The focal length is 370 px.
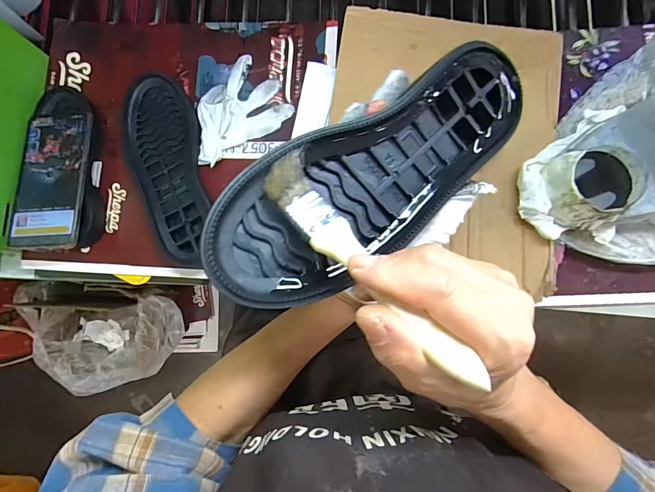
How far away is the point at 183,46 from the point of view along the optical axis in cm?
47.3

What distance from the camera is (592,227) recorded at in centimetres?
38.4

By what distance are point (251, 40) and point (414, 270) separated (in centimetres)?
44.5

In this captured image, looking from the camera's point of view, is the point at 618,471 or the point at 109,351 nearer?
the point at 618,471

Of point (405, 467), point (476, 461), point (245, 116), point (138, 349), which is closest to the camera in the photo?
point (405, 467)

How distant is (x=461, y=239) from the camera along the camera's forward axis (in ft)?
1.339

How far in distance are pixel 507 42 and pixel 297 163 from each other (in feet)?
1.264

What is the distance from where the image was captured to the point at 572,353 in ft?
3.843

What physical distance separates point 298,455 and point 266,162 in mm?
161

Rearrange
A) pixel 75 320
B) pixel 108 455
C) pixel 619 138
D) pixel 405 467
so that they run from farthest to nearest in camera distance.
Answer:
pixel 75 320 → pixel 619 138 → pixel 108 455 → pixel 405 467

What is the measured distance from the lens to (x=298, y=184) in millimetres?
204

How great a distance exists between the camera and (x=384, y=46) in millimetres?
447

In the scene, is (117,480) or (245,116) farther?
(245,116)

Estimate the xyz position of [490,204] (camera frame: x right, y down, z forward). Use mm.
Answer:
(182, -46, 407)

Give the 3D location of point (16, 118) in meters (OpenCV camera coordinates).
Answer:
(-0.374, -0.154, 0.440)

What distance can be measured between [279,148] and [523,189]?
0.293m

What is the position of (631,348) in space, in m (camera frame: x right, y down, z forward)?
(0.953, 0.322, 1.148)

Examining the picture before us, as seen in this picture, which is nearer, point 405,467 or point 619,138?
point 405,467

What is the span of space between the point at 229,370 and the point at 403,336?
0.190 metres

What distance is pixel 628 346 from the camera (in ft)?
3.770

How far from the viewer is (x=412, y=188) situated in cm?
24.3

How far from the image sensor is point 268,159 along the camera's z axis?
0.205m

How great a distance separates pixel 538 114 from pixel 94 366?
115.8 centimetres
